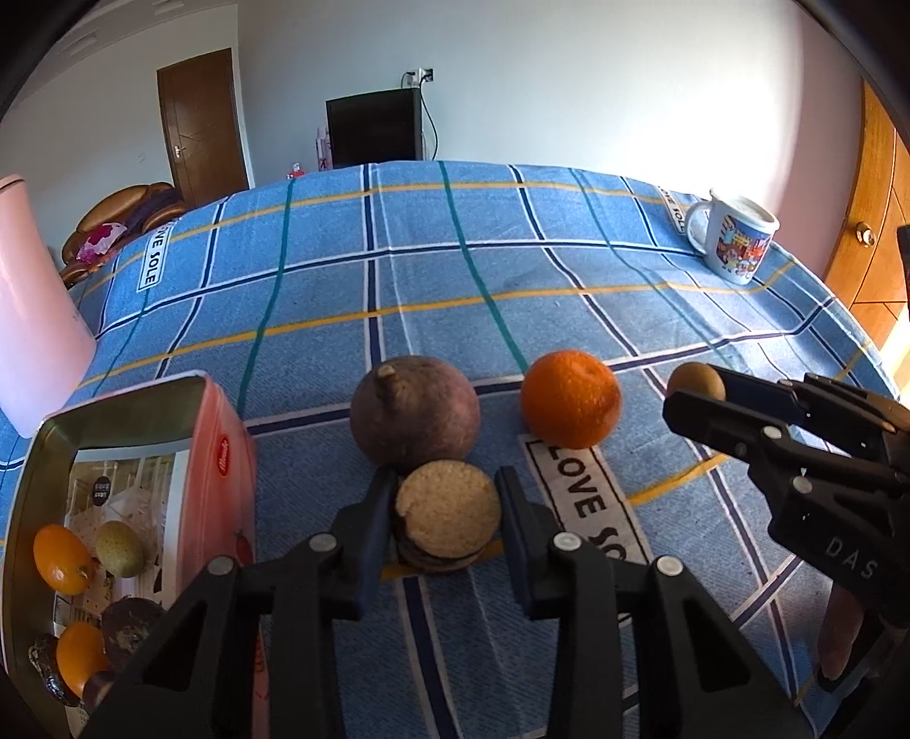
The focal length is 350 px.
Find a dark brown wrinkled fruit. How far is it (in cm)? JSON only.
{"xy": [415, 409], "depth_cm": 11.6}
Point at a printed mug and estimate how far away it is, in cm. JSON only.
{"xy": [725, 242], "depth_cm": 27.7}
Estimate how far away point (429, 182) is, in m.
0.297
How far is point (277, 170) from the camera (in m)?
2.614
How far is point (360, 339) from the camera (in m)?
0.201
